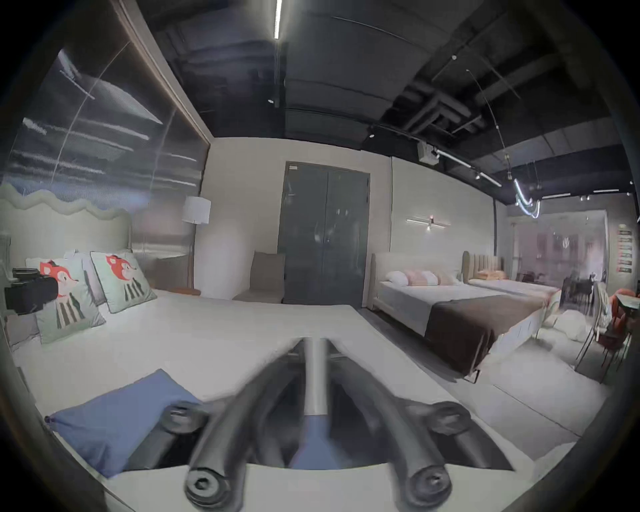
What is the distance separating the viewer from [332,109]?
2.020 meters

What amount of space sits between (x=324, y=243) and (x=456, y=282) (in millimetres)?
2396

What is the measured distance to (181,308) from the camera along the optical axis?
0.919 meters

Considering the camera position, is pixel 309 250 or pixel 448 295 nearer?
pixel 448 295

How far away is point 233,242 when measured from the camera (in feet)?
8.795

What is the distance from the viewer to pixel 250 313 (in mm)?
1060

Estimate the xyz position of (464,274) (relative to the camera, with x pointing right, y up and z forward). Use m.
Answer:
(3.205, -0.388, 3.426)

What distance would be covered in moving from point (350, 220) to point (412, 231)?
1.220m

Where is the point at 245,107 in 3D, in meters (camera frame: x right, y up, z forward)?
(-1.355, 2.719, 2.579)

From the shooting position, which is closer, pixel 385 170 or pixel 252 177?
pixel 252 177

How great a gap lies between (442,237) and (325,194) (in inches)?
99.20

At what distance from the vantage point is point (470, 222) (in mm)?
3529

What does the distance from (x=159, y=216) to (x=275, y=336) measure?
202.1cm

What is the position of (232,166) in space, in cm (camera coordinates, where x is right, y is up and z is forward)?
(-141.4, 147.1, 263.7)

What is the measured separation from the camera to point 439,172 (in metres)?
3.362

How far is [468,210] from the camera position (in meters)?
3.511

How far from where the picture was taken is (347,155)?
2978mm

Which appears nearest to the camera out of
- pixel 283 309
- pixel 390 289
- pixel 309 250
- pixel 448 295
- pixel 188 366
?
pixel 188 366

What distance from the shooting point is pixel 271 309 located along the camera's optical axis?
1165mm

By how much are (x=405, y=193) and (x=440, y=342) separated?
2.700 m

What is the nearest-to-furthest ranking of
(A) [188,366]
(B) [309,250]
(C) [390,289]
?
1. (A) [188,366]
2. (C) [390,289]
3. (B) [309,250]

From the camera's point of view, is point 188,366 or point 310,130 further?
point 310,130

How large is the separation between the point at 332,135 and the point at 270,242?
2.000 m
